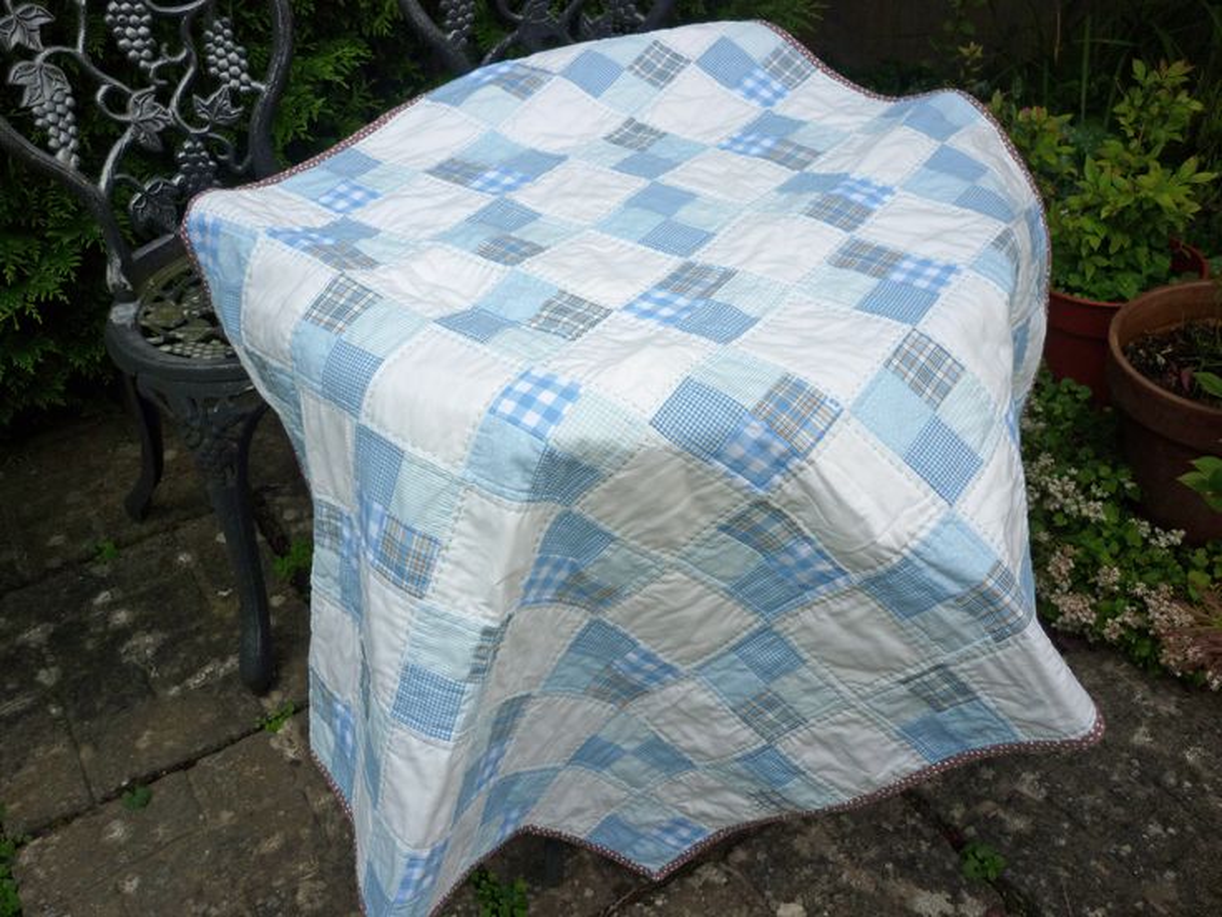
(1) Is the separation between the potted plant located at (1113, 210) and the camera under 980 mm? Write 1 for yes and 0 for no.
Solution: 0
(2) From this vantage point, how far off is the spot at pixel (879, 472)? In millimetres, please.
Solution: 1333 mm
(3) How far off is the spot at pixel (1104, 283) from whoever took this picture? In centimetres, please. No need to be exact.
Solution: 224 cm
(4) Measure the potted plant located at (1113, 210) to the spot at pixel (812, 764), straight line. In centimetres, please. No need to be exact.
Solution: 102 cm
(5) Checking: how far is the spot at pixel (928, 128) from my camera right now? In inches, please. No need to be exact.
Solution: 66 in
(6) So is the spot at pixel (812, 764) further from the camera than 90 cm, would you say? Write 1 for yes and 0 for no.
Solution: 1
